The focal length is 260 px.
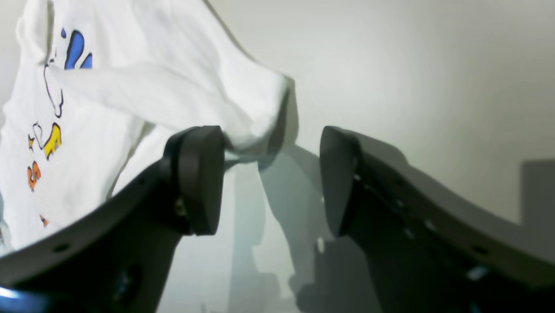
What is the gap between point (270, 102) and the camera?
0.149 m

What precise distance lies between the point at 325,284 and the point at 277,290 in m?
0.037

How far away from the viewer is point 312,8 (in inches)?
5.80

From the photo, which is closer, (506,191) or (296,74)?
(506,191)

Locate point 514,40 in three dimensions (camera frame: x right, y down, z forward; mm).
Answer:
(98, -48, 102)

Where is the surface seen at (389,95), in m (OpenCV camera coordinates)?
(0.058, -0.031, 0.129)

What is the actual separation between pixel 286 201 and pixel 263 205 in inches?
0.75

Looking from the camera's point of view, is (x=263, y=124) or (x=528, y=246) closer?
(x=528, y=246)

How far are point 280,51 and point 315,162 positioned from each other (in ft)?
0.238

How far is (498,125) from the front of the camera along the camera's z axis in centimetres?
10.7

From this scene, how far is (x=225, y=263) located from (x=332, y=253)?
89 mm

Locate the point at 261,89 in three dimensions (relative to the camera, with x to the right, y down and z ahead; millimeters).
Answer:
(-9, -40, 152)

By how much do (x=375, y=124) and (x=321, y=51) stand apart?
53 mm

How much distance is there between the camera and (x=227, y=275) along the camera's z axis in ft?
0.637

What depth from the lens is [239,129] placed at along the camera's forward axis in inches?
6.16

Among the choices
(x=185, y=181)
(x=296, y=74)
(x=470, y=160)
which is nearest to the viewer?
(x=185, y=181)

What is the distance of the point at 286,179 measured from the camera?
16.1 centimetres

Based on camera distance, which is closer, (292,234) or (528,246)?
(528,246)

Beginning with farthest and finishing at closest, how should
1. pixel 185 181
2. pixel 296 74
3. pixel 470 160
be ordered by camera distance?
1. pixel 296 74
2. pixel 470 160
3. pixel 185 181

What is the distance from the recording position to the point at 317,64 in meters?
0.149

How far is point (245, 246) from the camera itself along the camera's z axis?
0.183m

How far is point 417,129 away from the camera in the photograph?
0.124m
